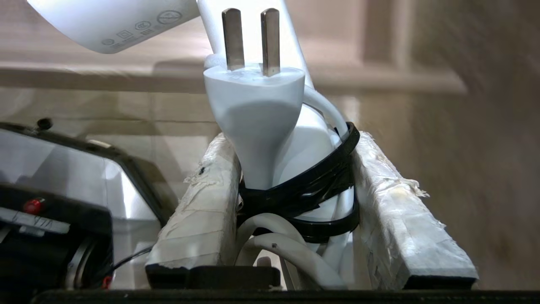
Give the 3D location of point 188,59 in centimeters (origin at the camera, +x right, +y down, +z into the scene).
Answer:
(-14.7, -16.9, 48.7)

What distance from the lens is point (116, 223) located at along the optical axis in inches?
19.90

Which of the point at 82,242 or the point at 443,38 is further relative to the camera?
the point at 82,242

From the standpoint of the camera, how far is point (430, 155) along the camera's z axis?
465 mm

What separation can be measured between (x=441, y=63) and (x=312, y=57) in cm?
21.3

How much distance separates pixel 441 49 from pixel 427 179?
0.713 feet

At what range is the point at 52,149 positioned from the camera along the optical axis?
1.577 feet

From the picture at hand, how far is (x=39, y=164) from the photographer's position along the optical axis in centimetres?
47.9

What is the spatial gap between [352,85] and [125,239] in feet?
1.719

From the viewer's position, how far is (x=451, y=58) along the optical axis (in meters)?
0.410

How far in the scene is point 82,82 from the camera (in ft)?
1.583

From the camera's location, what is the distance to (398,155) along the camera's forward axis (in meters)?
0.552

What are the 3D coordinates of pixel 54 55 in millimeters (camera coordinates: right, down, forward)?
(-371, -168, 462)

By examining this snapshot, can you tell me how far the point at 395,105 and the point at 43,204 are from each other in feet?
2.247

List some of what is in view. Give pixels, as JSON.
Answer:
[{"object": "hair dryer", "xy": [270, 105]}]

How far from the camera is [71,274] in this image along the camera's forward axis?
1.884 feet
